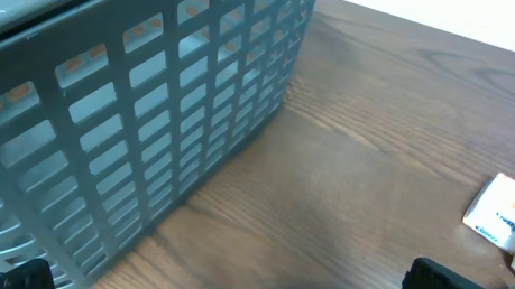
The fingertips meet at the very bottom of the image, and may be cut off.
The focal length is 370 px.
How far ahead of the fingertips is the grey plastic lattice basket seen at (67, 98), measured along the gripper's pointing direction? -> 87 mm.
Do you need to move left to be aligned with the grey plastic lattice basket? True or false? -> True.
The grey plastic lattice basket: how far above or below the gripper axis, as the wrist camera sees it? -> Up by 21 mm.
